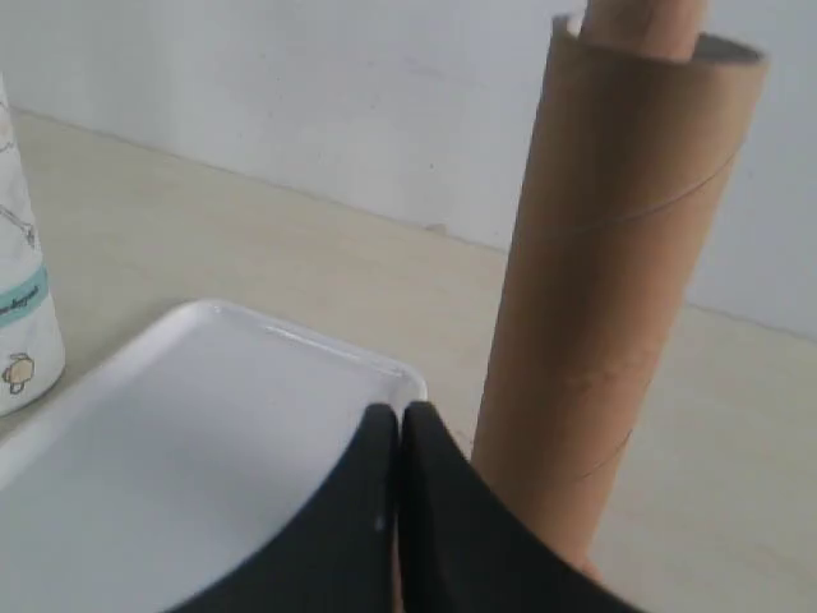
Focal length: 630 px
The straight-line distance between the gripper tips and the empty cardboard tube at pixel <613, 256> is 73 millimeters.
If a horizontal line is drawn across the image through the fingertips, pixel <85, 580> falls below it.
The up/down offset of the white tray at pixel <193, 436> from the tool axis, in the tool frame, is 139 millimeters down.
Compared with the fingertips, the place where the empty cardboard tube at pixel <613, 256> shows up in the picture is higher.
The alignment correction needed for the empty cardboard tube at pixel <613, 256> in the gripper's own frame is 52 millimeters right and 24 millimeters up.
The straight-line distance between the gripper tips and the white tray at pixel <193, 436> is 280 millimeters.
